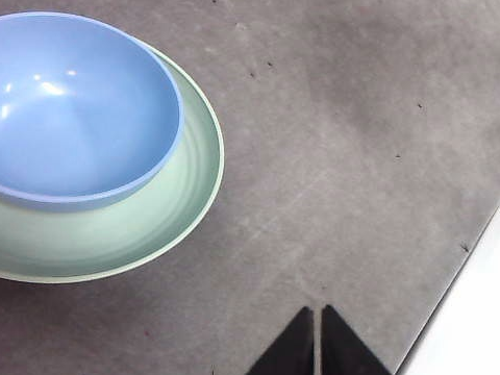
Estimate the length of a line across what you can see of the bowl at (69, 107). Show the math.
Real span: about 12.0 cm
Edge pixels: (80, 16), (80, 209)
Span in the image = 209 - 16 = 193 px
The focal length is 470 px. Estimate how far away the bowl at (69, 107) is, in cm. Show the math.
Distance = focal length * real span / span in the image = 470 * 12.0 / 193 = 29.2 cm
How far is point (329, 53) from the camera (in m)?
0.480
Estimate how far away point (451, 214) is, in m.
0.448
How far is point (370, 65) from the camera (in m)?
0.498
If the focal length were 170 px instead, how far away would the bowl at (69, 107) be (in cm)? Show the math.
Distance = focal length * real span / span in the image = 170 * 12.0 / 193 = 10.6 cm
